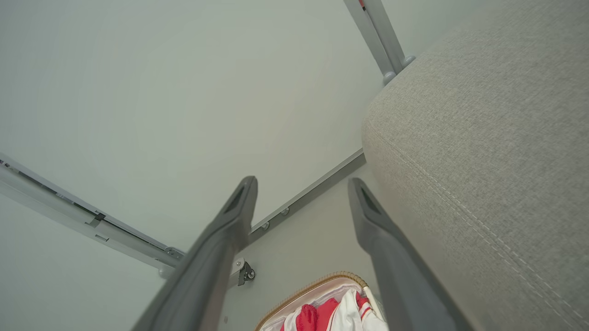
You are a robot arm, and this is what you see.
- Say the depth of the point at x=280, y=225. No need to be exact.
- 89 centimeters
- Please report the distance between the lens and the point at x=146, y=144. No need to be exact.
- 64 centimeters
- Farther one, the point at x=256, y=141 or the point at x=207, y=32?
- the point at x=256, y=141
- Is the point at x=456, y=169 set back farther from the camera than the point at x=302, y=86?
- no
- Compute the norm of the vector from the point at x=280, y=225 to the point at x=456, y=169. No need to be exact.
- 75 centimeters
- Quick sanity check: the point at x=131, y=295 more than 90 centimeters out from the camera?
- no
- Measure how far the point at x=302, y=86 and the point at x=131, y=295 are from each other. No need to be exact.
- 77 centimeters
